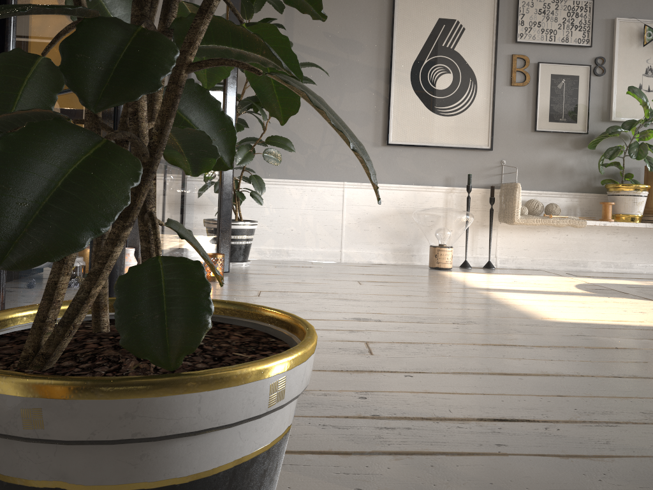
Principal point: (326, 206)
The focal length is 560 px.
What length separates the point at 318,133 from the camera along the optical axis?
4.21 meters

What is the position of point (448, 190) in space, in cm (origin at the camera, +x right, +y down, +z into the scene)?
(92, -12, 426)

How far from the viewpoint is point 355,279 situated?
3262 mm

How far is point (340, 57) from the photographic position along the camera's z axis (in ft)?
13.8

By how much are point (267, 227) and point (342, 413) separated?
3.08m

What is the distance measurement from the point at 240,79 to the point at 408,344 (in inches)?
115

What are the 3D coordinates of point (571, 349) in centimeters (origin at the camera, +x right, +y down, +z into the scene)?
(78, 46, 179)

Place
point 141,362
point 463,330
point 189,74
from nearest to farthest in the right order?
point 141,362 → point 463,330 → point 189,74

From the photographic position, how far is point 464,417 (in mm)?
1160

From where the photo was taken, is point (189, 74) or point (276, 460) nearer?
point (276, 460)

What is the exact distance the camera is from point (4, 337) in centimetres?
61

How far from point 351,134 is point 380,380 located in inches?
39.2

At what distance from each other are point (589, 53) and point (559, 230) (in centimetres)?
138

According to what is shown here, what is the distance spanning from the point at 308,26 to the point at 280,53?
12.2 feet

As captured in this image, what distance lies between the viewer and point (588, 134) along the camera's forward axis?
171 inches

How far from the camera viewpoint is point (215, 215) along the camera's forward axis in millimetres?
3154

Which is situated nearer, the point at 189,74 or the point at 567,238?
the point at 189,74

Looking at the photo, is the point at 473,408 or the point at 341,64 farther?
the point at 341,64

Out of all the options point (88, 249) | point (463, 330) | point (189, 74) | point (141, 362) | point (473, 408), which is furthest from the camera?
point (189, 74)

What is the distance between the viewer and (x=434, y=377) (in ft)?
4.70

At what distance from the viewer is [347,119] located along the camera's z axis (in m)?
4.22

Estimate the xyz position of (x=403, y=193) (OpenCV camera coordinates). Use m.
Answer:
(0.58, -0.10, 4.25)

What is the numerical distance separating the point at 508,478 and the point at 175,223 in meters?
0.68
